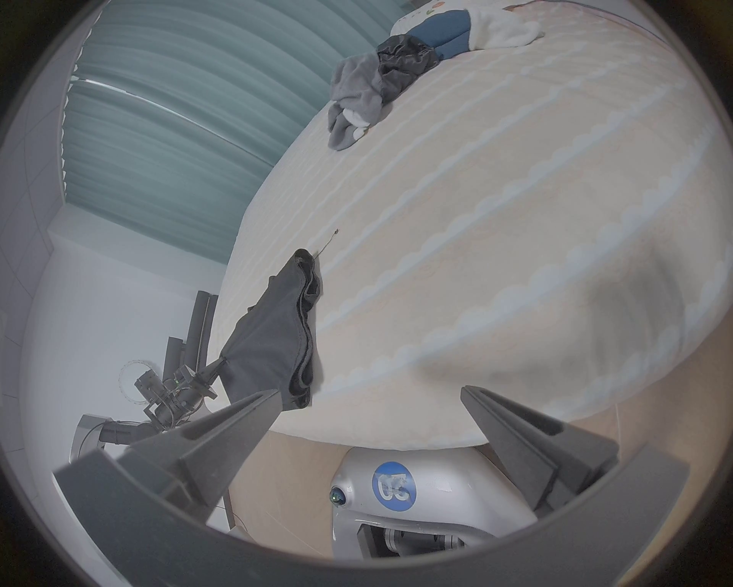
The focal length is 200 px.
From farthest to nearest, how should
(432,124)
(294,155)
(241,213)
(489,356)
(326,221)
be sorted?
1. (241,213)
2. (294,155)
3. (326,221)
4. (432,124)
5. (489,356)

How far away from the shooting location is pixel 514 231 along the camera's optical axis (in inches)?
4.66

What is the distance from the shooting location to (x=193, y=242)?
1871 millimetres

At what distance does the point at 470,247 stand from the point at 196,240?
279.3 cm

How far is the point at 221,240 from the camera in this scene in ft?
6.52

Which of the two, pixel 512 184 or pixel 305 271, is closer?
pixel 512 184

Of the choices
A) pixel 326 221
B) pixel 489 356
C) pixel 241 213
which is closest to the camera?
pixel 489 356

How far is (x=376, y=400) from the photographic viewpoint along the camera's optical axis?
0.16 meters

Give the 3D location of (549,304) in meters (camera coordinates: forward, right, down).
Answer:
(0.093, 0.111, 0.007)

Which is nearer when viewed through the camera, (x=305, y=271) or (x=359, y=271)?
(x=359, y=271)

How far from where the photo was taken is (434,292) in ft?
0.50

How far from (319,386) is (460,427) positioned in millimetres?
156

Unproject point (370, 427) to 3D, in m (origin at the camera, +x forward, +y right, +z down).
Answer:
(0.160, 0.003, 0.122)

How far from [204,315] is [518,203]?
9.143 feet

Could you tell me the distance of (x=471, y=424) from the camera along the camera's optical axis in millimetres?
108

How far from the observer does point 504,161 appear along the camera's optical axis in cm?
13.2

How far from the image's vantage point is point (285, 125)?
114.0 centimetres

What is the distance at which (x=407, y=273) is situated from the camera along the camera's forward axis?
0.576ft

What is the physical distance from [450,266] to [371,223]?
0.390ft

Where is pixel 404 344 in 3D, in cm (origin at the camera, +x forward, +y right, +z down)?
(15.7, 3.1, 4.1)

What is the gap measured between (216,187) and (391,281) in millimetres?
2108

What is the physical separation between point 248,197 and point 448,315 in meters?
2.11

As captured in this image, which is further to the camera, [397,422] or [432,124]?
[432,124]
